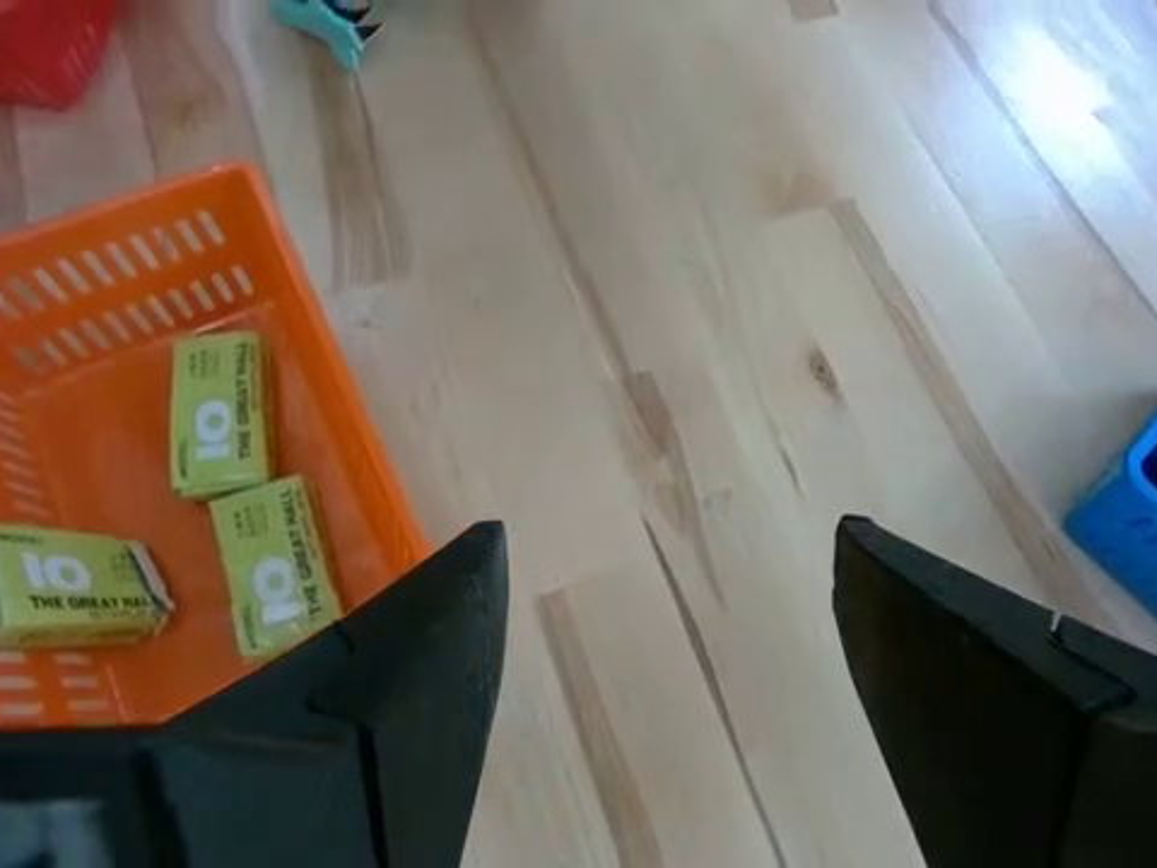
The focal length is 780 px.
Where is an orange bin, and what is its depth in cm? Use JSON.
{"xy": [15, 333], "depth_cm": 24.4}
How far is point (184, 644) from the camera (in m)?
0.238
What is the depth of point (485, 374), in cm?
28.2
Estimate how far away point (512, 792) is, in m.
0.233
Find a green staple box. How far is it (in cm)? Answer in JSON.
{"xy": [218, 360], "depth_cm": 25.5}
